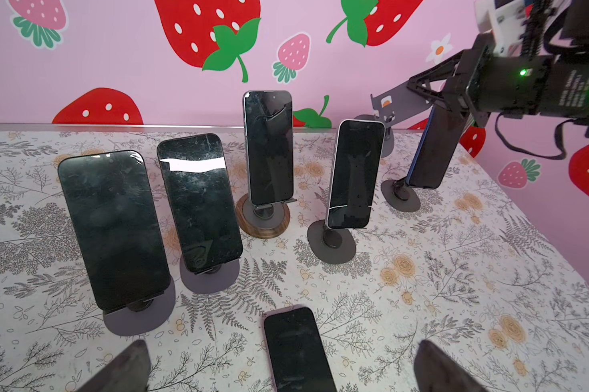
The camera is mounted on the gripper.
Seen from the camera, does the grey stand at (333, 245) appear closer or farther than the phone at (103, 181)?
Farther

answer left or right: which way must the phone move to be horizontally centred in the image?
Right

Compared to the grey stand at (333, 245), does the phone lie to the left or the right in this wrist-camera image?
Left

